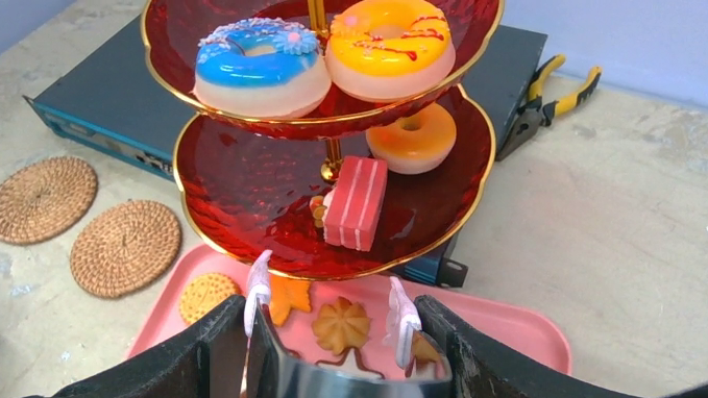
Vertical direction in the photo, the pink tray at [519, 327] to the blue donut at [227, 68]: up.
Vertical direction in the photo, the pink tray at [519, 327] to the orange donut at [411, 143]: up.
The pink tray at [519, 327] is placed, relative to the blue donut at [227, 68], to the right in this shot.
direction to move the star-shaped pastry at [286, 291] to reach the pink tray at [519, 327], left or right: right
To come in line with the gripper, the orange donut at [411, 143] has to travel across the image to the left.
